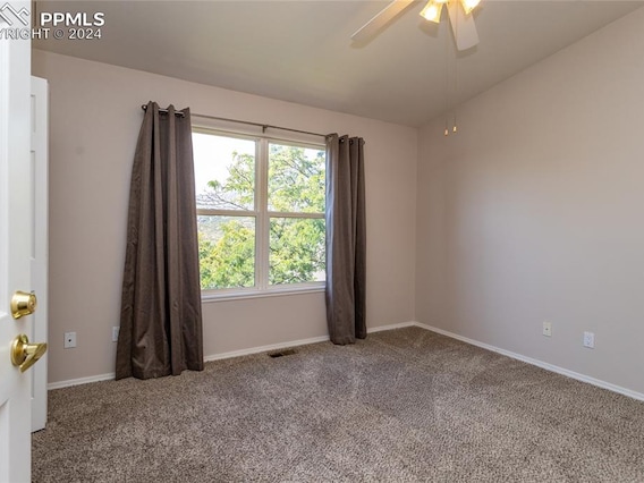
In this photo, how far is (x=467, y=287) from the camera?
387cm

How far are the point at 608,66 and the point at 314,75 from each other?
2.31m

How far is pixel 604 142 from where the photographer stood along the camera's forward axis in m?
2.79

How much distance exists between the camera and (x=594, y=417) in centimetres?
230

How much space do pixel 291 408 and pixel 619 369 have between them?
2449 millimetres

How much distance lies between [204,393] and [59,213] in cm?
168

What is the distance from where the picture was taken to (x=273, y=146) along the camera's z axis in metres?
3.62

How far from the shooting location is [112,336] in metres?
2.86

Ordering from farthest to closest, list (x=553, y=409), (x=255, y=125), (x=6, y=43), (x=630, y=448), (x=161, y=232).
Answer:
(x=255, y=125)
(x=161, y=232)
(x=553, y=409)
(x=630, y=448)
(x=6, y=43)

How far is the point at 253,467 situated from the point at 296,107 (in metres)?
3.10

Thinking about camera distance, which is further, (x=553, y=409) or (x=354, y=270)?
(x=354, y=270)

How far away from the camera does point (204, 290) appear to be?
10.7 feet

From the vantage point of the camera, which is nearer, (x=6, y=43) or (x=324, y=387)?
(x=6, y=43)

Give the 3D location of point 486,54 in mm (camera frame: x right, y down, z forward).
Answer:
(1416, -1601, 3108)

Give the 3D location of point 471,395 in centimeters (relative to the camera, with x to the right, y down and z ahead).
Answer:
(107, 110, 260)

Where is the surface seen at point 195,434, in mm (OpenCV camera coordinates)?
(-717, 1096, 2069)

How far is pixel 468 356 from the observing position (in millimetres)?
3411

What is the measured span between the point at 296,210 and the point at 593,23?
2.87 meters

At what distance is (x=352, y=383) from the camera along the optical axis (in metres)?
2.79

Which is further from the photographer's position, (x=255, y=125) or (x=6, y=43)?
(x=255, y=125)

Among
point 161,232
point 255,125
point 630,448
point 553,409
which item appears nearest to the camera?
point 630,448

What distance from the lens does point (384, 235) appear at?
4278mm

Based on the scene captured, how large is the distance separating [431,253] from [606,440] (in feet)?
8.16
